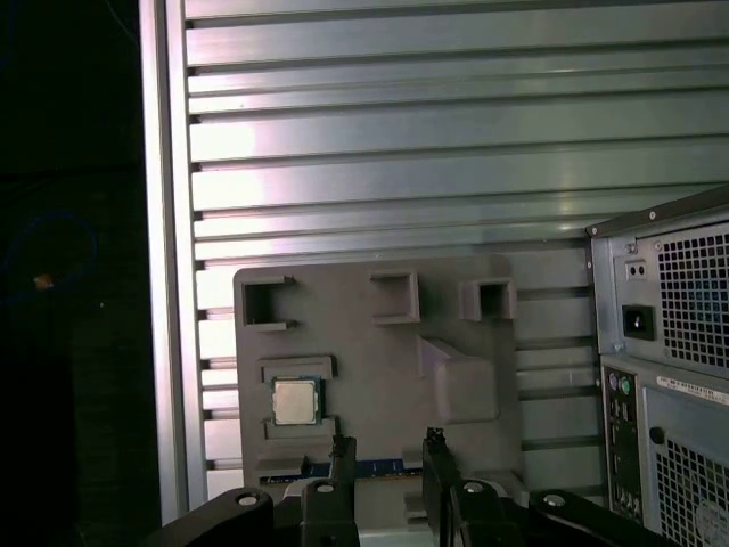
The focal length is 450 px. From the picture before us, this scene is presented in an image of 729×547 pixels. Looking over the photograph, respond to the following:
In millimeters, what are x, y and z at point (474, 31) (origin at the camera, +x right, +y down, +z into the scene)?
(91, -205, 370)

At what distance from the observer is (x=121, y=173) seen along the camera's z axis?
122.0cm

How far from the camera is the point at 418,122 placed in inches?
14.45

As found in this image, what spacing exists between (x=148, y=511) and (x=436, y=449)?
1.33 meters

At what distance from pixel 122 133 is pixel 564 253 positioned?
1250 millimetres

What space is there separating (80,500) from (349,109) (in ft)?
4.34

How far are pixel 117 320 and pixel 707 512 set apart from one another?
1287mm

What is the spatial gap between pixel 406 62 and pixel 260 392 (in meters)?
0.29

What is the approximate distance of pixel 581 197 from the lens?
0.36 metres

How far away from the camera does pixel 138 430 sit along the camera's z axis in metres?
1.19

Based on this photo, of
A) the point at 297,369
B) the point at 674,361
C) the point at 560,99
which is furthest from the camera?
the point at 560,99

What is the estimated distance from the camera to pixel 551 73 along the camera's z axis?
0.37 m

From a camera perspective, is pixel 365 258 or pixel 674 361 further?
pixel 365 258

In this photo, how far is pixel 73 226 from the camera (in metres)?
1.22

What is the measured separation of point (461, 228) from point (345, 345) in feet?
0.43

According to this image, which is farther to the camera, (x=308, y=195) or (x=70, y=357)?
(x=70, y=357)

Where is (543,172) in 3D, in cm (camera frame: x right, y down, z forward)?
(14.6, -8.7, 36.6)

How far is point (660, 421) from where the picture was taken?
282mm

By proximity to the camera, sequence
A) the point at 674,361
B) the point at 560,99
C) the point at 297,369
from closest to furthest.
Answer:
the point at 674,361
the point at 297,369
the point at 560,99

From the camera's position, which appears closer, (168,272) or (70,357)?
(168,272)

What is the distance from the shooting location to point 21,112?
1223 millimetres

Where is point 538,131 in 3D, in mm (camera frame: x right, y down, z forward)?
(142, -121, 367)

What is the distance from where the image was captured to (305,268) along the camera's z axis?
1.172ft
